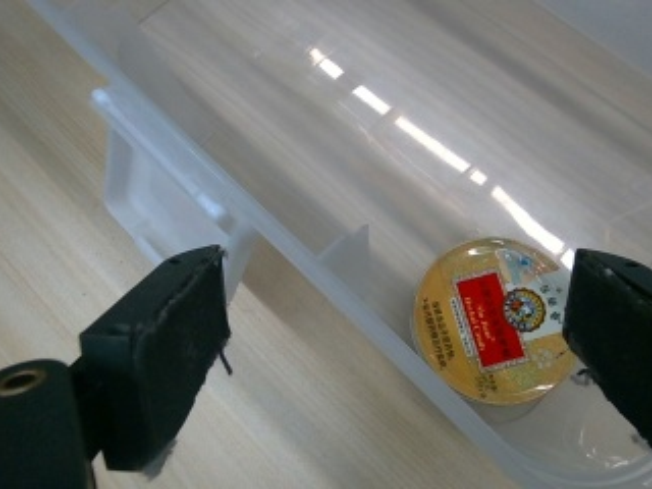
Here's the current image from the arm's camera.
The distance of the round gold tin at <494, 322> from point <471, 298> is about 13 mm.
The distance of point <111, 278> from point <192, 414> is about 82 mm.
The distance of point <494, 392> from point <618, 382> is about 101 mm.
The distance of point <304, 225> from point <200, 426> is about 107 mm.
